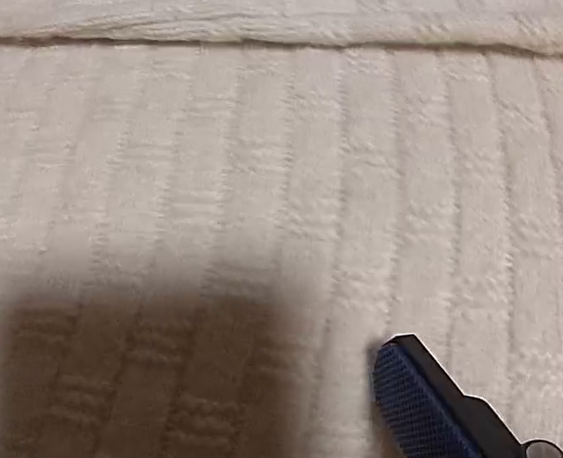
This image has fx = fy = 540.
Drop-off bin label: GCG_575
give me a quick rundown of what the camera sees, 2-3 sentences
A cream ribbed knit fabric fills almost the whole view, with a fold or edge running across the top. A black gripper finger with a dark blue textured pad pokes in at the lower right. There's a soft dark shadow over the lower left.
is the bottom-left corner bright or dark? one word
Dark
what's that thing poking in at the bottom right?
It looks like a black gripper finger with a dark blue textured pad.
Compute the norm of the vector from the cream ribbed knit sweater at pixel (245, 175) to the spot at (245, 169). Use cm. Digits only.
0.2
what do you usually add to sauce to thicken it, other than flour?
A cornstarch slurry
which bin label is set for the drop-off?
The drop-off bin label is GCG_575.
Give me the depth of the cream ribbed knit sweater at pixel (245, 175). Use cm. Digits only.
15.1
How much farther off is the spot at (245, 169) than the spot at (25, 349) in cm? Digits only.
2.2
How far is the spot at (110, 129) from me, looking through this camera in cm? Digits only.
16.3
